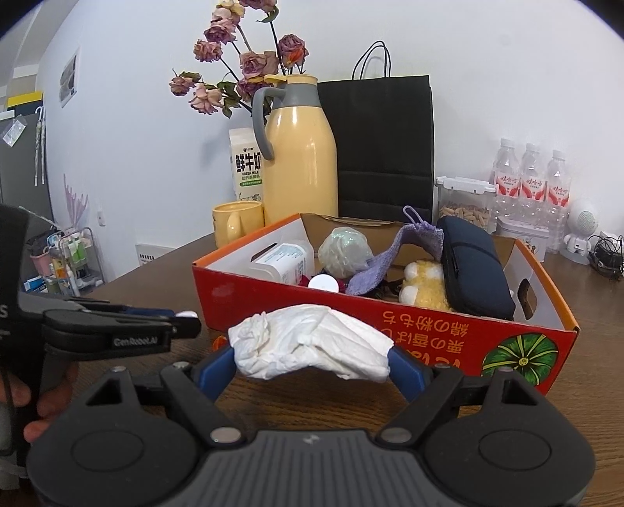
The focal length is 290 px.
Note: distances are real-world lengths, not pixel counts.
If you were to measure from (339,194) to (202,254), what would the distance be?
303mm

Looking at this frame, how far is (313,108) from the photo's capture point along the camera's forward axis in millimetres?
436

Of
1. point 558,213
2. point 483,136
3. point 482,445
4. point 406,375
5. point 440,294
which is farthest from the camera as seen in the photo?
point 483,136

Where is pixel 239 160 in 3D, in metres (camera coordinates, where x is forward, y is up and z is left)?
(0.570, 0.258, 0.158)

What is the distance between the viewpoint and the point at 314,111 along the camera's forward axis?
0.437 m

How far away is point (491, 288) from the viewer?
0.212m

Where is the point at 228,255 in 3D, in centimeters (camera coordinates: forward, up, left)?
(30.1, 2.8, 9.0)

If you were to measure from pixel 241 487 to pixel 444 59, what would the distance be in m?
0.733

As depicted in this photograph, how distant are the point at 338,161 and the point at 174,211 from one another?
718mm

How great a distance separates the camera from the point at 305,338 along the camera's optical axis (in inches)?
5.20

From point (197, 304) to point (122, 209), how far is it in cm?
118.8

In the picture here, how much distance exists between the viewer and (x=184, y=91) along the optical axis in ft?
1.846

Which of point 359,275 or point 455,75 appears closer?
point 359,275

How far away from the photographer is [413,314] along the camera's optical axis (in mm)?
180

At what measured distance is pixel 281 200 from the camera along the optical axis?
0.483m

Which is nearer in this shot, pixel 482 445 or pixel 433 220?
pixel 482 445

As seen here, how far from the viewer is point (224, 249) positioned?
297 mm

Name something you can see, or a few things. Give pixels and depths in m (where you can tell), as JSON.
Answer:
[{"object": "crumpled white tissue", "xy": [312, 343], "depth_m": 0.131}, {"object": "small orange scrap", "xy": [219, 343]}]
